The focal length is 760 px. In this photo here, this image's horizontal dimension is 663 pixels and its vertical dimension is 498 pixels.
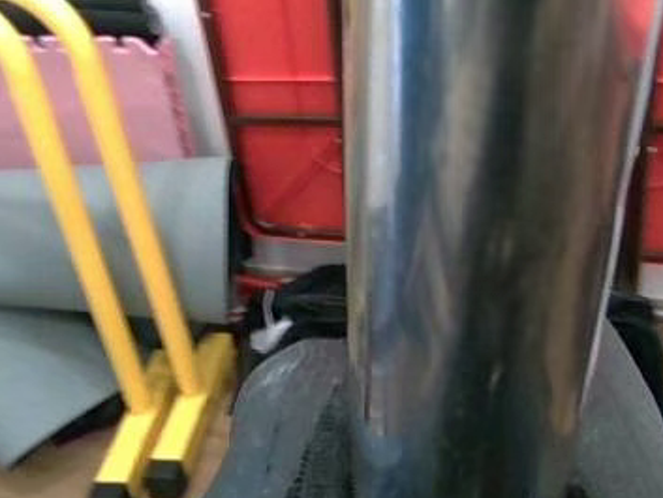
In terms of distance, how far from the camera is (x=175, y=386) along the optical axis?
1303 millimetres

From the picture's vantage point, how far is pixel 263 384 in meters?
0.085

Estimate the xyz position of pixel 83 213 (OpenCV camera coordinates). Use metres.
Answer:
(-0.336, -0.049, 1.042)

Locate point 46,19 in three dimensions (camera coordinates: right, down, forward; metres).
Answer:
(-0.347, -0.279, 0.920)

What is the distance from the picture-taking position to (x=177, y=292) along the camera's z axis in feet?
3.861

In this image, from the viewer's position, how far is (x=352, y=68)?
5.5 cm

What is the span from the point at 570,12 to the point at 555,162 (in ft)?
0.034

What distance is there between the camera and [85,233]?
1.050 metres

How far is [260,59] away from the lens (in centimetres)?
115.7

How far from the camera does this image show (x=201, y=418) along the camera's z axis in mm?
1240

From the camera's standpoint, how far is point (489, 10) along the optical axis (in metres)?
0.047

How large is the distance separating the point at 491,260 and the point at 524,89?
0.51 inches

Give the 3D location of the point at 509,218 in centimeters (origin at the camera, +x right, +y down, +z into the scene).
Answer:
(1.3, -0.2, 5.4)

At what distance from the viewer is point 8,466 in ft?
3.852
